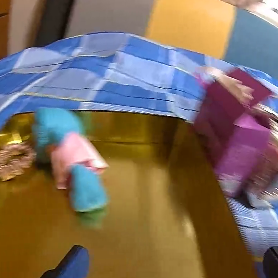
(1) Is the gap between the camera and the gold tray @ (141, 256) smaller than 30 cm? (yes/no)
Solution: yes
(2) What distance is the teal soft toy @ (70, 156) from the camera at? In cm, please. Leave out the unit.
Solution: 23.5
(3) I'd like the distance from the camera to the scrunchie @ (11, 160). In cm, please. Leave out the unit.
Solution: 26.3
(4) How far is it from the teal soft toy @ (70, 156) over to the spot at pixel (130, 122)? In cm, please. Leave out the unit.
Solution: 13.0
